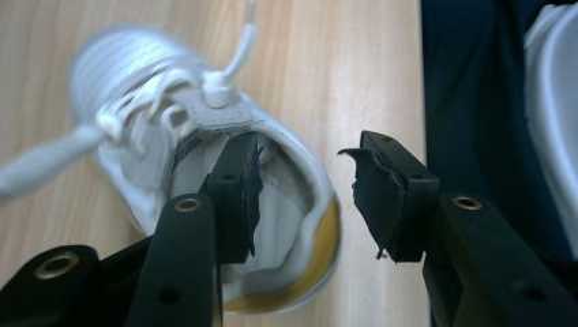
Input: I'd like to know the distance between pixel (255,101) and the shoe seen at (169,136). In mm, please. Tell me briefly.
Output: 59 millimetres
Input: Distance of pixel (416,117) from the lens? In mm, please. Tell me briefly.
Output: 173 millimetres or so.
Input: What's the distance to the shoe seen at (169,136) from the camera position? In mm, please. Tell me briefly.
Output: About 128 millimetres from the camera.
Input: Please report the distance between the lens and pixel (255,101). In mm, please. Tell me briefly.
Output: Somewhere near 171 millimetres.
